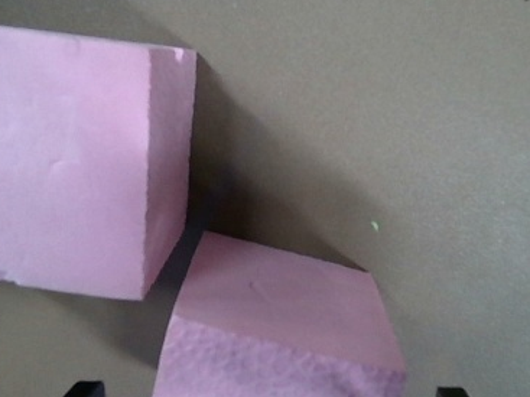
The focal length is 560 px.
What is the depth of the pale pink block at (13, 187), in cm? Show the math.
Physical size ≈ 5.8 cm
Endpoints: (3, 278), (32, 30)
Size in the image = sqrt((32 - 3)^2 + (278 - 30)^2) = 250 px
Depth = focal length * physical size / size in the image = 560 * 5.8 / 250 = 13.0 cm
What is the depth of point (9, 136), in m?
0.122
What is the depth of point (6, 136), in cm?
12.2
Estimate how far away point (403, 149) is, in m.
0.185
